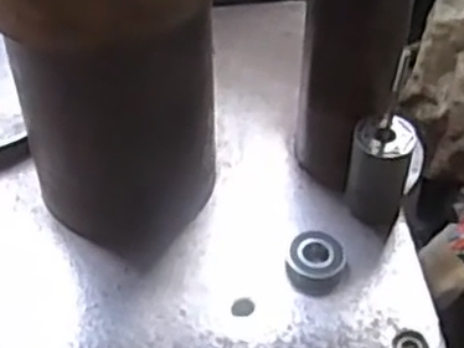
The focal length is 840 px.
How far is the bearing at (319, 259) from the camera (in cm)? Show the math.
Edges: (315, 230), (315, 296)
Physical size ≈ 4.3 cm
Apparent size = 296 - 230 = 66 px
Depth = focal length · physical size / apparent size = 840 · 4.3 / 66 = 54.7 cm
